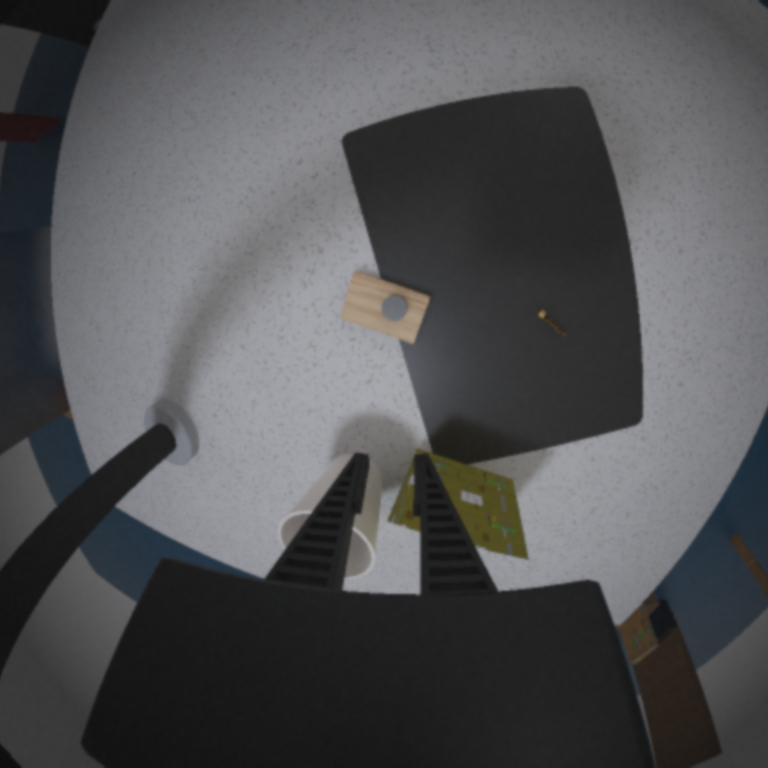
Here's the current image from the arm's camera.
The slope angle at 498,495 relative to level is 90°.
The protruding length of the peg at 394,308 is 7mm.
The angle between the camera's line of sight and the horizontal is 66°.
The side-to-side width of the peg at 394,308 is 21mm.
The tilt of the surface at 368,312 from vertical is 90°.
